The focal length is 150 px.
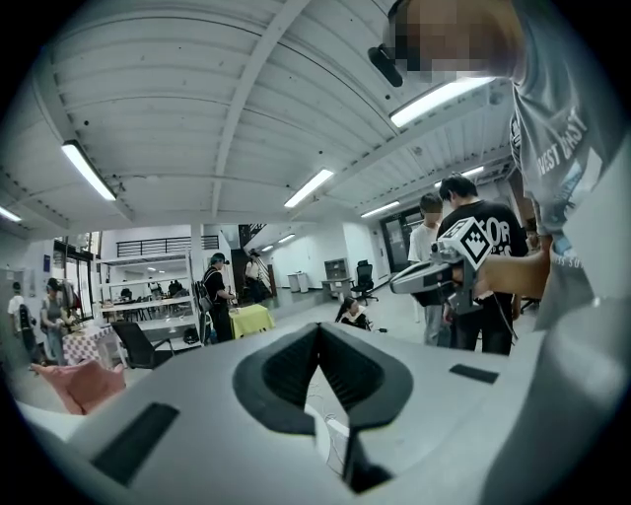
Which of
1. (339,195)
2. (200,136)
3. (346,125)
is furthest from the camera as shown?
(339,195)

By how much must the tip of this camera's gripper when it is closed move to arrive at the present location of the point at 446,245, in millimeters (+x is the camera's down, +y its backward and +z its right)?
(-63, -111, 228)

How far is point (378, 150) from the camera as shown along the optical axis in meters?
1.915

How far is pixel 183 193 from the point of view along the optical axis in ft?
6.466

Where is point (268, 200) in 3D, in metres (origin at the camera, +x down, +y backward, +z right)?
(-1.091, -3.095, -1.055)

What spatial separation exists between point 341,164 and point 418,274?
99.62 inches

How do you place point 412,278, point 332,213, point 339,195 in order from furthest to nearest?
point 332,213
point 339,195
point 412,278

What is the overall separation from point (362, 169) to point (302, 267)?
3948mm

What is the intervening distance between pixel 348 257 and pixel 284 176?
267.6 cm

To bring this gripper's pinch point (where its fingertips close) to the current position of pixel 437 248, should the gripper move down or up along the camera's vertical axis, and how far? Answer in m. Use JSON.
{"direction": "up", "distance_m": 0.058}

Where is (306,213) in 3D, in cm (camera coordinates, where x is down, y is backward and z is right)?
(-106.4, -421.3, -30.5)

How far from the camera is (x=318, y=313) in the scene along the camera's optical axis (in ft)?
11.348

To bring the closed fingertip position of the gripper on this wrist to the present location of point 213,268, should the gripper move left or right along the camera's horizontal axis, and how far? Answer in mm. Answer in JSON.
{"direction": "left", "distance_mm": 1512}

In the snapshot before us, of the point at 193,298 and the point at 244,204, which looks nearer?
the point at 193,298

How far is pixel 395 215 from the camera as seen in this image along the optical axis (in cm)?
467.8

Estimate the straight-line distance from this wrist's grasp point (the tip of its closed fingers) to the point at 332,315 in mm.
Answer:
3382

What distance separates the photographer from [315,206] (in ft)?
12.646

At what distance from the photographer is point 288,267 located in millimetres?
5795

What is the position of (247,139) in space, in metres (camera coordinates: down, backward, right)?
(-1.302, -1.418, -0.806)

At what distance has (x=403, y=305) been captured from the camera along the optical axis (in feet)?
9.091

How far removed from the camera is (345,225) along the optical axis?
4.193 metres

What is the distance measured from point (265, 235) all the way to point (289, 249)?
1145 mm

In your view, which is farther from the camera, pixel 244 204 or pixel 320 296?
pixel 320 296

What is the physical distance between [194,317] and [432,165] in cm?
548.1

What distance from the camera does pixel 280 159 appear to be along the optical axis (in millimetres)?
1907

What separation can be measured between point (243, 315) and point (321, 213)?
345.9 centimetres

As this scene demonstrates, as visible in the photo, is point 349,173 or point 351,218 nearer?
point 349,173
